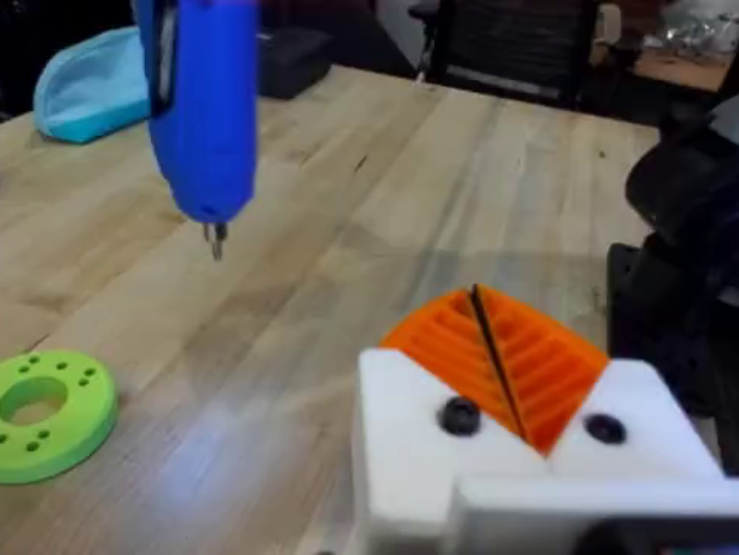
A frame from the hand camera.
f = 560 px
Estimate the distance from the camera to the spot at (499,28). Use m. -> 1.661
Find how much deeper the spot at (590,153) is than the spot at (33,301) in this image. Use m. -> 0.346
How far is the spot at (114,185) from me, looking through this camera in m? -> 0.558
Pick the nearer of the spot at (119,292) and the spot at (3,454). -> spot at (3,454)
